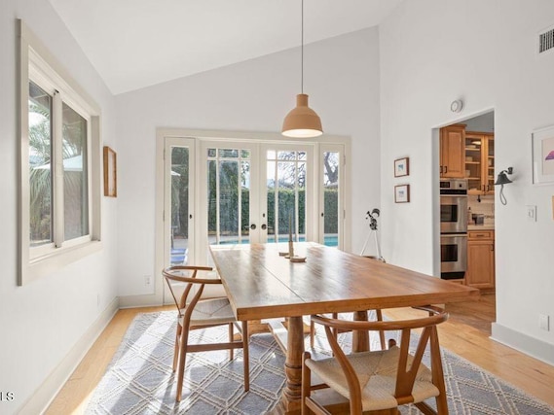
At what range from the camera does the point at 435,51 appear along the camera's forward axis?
407cm

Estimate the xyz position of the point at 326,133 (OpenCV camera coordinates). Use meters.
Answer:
(0.66, -0.98, 4.87)

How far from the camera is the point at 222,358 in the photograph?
2.82 metres

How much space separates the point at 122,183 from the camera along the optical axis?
14.0 feet

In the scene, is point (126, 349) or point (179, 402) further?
point (126, 349)

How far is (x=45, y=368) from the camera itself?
7.13 ft

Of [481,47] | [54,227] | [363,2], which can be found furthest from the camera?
[363,2]

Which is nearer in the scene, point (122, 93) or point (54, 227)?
point (54, 227)

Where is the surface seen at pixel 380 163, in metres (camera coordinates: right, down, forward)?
(1.43, -0.61, 5.09)

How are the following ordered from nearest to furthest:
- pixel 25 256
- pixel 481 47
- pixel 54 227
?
pixel 25 256, pixel 54 227, pixel 481 47

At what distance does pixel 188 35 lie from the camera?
3.31 metres

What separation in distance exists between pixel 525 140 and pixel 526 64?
613 mm

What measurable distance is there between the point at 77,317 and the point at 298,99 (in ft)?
7.71

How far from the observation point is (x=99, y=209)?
344 cm

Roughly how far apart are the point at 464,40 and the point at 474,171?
2.23 m

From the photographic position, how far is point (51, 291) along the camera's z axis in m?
2.28

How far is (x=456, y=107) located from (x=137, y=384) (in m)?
3.69

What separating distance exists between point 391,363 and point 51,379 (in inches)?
78.7

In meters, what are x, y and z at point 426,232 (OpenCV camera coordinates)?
(1.72, 0.29, 4.19)

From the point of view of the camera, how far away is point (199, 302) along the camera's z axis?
2.68m

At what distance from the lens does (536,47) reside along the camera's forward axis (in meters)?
2.86

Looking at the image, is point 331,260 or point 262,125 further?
point 262,125

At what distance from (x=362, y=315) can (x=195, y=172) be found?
9.60 feet
